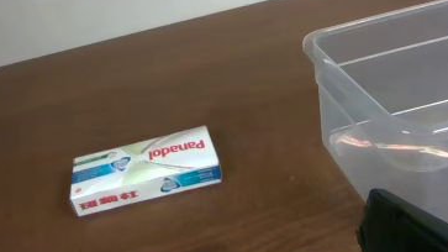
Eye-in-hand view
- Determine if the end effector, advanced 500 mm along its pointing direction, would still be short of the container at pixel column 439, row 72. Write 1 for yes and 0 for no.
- 0
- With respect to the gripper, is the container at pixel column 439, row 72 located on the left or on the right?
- The container at pixel column 439, row 72? right.
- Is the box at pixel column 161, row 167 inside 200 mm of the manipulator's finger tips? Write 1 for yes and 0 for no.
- 0
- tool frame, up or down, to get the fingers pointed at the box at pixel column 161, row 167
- It's down.
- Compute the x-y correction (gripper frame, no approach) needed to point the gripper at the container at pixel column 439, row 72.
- You'd move 224 mm right and 74 mm down.
